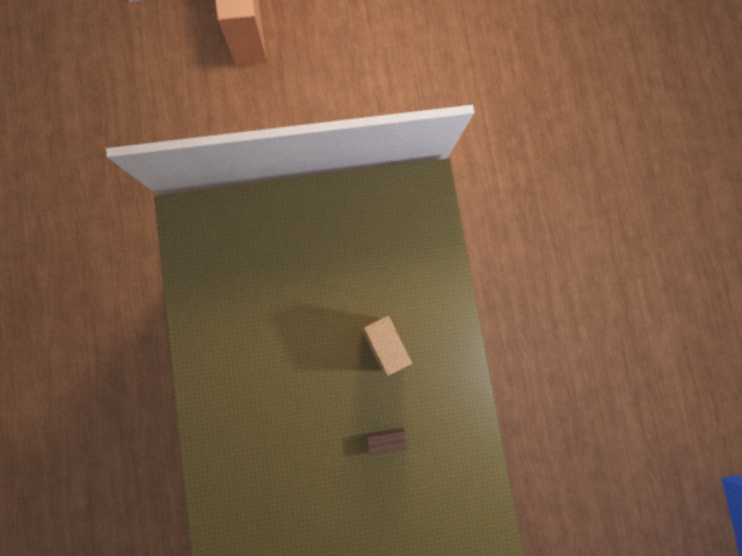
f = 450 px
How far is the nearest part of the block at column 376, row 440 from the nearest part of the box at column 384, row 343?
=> 0.153 metres
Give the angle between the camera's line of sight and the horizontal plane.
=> 82°
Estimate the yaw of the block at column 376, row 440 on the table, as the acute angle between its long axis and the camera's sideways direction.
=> 8°
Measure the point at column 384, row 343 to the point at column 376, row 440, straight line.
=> 0.265 metres
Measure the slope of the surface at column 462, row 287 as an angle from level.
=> 0°
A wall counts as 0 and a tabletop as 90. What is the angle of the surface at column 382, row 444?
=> 90°
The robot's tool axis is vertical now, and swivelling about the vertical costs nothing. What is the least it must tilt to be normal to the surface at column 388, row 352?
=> 0°
